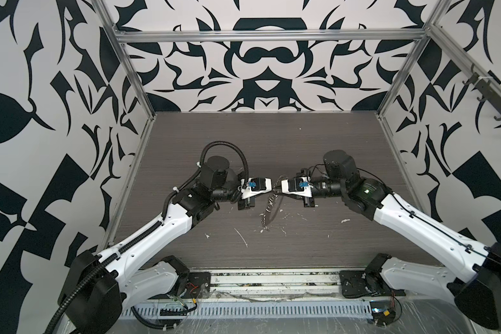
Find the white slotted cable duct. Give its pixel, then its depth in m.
(250, 310), 0.717 m
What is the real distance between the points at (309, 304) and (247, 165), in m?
0.489
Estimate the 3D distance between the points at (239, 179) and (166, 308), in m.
0.455
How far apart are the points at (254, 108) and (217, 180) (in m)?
0.711
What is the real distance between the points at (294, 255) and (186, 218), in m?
0.453
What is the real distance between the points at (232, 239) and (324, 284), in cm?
32.8
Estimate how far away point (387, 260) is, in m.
0.664
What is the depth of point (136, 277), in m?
0.531
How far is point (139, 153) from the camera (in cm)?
113.3
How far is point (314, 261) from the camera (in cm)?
80.6
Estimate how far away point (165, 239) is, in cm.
50.4
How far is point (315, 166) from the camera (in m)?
0.614
